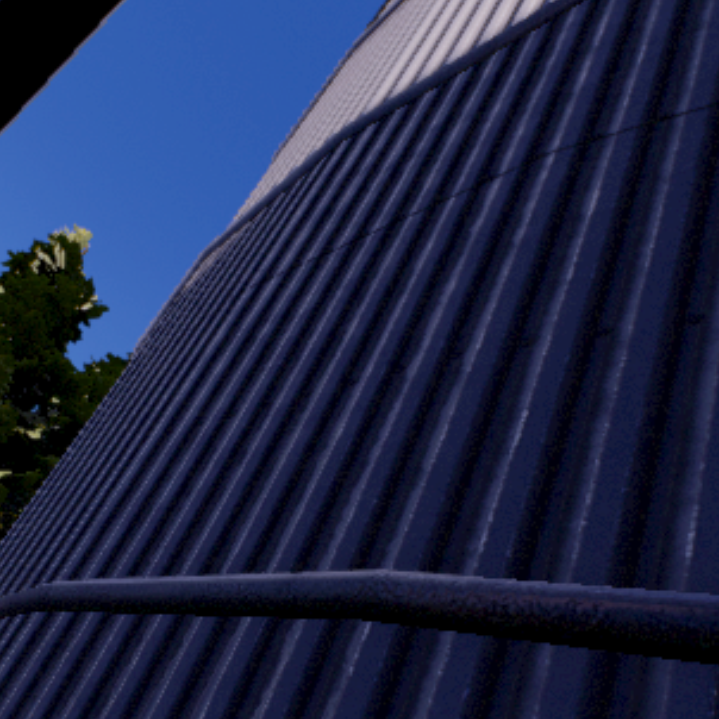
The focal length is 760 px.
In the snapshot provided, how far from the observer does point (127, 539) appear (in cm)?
246

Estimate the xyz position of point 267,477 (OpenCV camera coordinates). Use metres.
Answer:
(-0.28, 0.36, 2.24)

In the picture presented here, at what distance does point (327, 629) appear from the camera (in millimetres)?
1607

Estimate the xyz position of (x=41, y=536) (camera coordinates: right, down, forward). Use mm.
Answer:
(-1446, 806, 3194)

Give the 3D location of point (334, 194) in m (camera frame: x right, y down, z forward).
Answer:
(-0.16, -0.78, 3.92)

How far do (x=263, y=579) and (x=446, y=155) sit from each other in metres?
2.12

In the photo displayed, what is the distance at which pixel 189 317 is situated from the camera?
431 cm

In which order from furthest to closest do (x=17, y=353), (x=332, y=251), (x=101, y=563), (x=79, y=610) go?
(x=17, y=353) > (x=332, y=251) > (x=101, y=563) > (x=79, y=610)

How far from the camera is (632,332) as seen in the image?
1.93 metres

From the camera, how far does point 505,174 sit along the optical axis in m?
2.87

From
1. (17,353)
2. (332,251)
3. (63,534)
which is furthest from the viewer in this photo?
(17,353)

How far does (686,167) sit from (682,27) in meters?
0.93

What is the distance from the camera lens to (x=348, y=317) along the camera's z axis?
2.75 meters

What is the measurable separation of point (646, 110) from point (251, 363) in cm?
152

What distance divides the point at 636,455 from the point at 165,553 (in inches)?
53.3

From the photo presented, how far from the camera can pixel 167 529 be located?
2346 mm

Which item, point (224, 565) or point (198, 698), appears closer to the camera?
point (198, 698)

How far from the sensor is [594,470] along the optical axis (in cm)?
165

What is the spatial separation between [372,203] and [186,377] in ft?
3.59

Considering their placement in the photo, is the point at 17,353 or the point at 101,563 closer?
the point at 101,563

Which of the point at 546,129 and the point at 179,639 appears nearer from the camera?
the point at 179,639

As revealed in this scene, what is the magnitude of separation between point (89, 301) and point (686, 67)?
1670cm

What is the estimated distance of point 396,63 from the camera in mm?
5116
